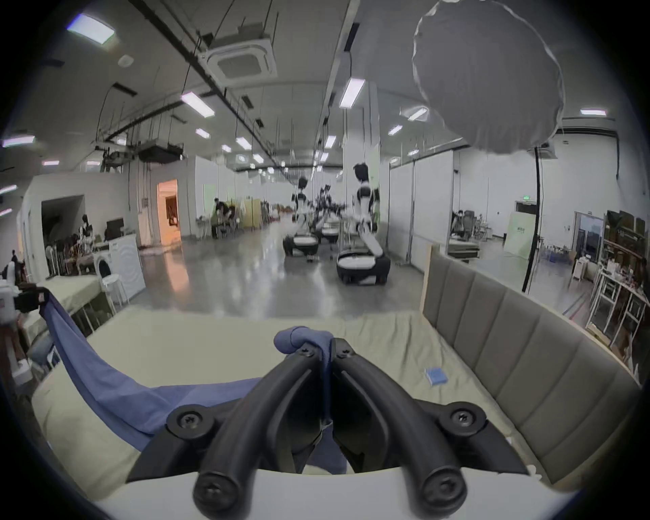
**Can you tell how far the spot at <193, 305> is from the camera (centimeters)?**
about 197 cm

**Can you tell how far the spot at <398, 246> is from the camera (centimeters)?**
about 363 cm

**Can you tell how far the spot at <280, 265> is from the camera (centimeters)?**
about 347 cm

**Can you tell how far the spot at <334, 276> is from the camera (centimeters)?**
about 289 cm

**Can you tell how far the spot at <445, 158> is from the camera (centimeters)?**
about 194 cm

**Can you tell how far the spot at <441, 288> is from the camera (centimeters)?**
about 80 cm

